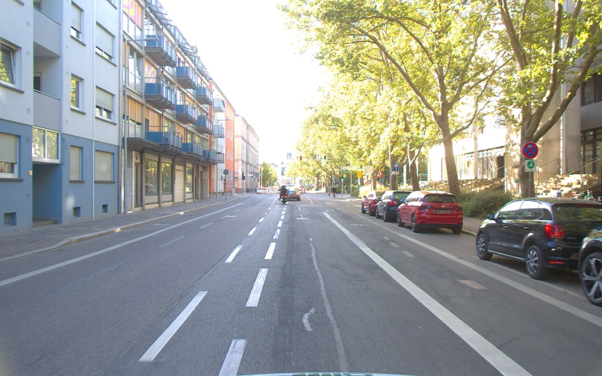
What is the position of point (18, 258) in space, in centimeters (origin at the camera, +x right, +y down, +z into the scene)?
(-683, 166, 1206)

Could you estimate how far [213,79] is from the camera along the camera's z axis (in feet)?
179

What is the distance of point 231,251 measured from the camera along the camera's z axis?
12084 millimetres

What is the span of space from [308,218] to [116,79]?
11.7m

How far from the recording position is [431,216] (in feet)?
59.4

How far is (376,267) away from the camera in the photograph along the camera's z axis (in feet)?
32.6

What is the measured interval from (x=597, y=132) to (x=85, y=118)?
119ft

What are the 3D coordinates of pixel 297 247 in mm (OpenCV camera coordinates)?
(-213, 1556, 13223)

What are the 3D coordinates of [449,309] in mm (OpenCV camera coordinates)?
(1846, 1526, 6492)

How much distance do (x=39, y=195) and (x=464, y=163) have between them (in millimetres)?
53666

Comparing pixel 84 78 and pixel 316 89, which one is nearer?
pixel 84 78

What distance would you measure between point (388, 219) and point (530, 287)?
15734 mm

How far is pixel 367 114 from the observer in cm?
5073

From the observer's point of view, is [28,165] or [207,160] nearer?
[28,165]

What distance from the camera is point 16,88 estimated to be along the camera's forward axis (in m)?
16.5

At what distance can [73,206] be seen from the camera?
20.5 metres

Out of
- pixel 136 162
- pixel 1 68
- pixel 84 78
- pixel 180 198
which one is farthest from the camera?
pixel 180 198

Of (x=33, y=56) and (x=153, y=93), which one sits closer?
(x=33, y=56)

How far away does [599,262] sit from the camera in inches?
284

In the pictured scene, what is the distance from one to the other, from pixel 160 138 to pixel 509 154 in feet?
65.8

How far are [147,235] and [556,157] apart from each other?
27.7 m

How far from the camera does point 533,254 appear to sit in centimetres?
931

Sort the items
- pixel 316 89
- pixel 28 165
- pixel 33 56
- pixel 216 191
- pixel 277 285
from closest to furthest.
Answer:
pixel 277 285 < pixel 28 165 < pixel 33 56 < pixel 216 191 < pixel 316 89
